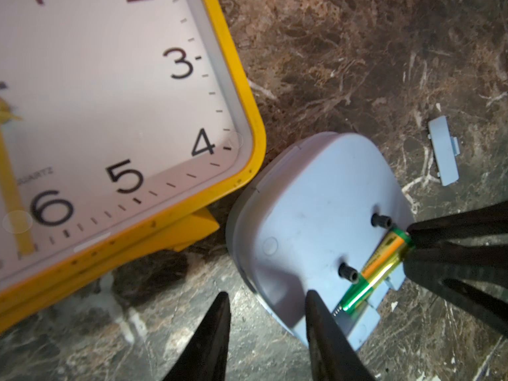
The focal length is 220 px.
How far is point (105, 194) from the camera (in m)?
0.07
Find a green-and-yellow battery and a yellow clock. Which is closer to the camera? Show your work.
Green-and-yellow battery: pixel (395, 245), depth ≈ 11.5 cm
Yellow clock: pixel (109, 129), depth ≈ 7.6 cm
Comparison: 7.6 < 11.5
Closer to the camera: yellow clock
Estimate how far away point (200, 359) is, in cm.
6.2
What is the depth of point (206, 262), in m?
0.12
